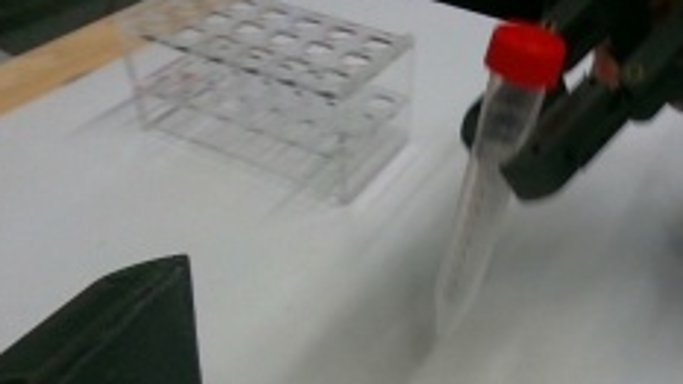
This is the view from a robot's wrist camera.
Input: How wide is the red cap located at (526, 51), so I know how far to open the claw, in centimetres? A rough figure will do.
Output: 2 cm
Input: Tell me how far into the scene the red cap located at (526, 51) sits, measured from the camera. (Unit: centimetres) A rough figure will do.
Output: 17 cm
